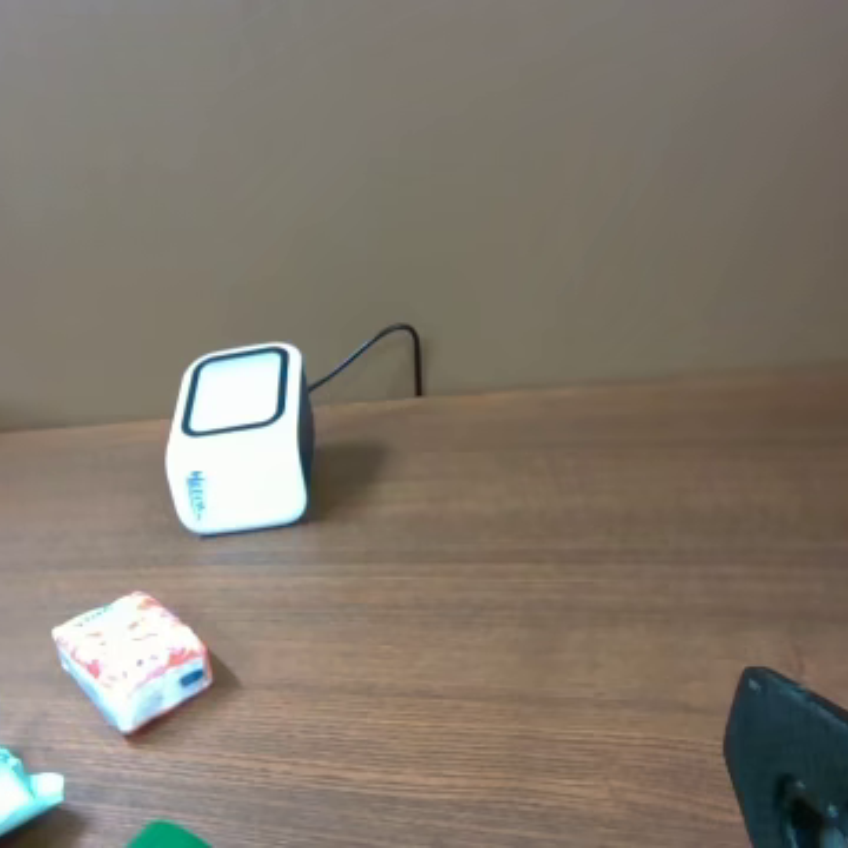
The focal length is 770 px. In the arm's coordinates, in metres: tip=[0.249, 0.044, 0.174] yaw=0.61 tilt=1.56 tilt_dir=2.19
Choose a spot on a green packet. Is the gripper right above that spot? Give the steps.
Green packet: pixel (20, 797)
Where the gripper would land: below the image
Offset right in the image ≈ -0.172 m
Offset up in the image ≈ 0.141 m
Image right, in the arm's axes = (cos(yaw), sin(yaw)) = (cos(0.61), sin(0.61)) = (0.820, 0.573)
Image up, in the arm's axes = (-sin(yaw), cos(yaw)) = (-0.573, 0.820)
Move = offset right × image right + offset up × image up = -0.172 × (0.820, 0.573) + 0.141 × (-0.573, 0.820) = (-0.222, 0.017) m
Goal = tip + move = (0.249, 0.044) + (-0.222, 0.017) = (0.027, 0.061) m
Distance to move = √((-0.222)² + 0.017²) = 0.223 m
Lined up (within 0.02 m)? 0.223 ≥ 0.02, so no
